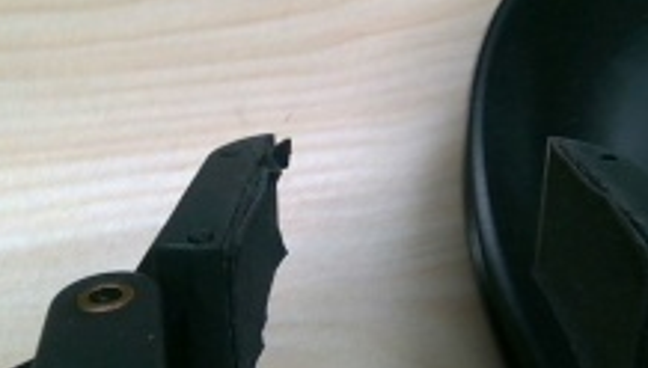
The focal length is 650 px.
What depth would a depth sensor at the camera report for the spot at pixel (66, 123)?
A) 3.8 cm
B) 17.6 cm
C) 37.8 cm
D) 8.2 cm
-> B)
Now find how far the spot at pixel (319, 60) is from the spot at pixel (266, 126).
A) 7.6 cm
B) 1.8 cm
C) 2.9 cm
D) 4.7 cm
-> C)
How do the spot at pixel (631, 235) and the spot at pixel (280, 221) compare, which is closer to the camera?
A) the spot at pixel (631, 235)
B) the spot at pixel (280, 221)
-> A)
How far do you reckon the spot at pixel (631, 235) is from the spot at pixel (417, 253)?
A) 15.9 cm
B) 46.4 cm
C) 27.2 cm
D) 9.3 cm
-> D)
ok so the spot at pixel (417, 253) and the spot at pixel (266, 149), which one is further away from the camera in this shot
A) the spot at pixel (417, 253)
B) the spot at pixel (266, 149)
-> A)
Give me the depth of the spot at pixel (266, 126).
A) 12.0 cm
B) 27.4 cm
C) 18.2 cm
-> C)
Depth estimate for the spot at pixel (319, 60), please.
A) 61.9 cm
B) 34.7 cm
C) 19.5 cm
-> C)
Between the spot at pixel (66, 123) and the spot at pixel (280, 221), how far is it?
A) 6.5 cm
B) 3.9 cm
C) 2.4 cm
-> A)
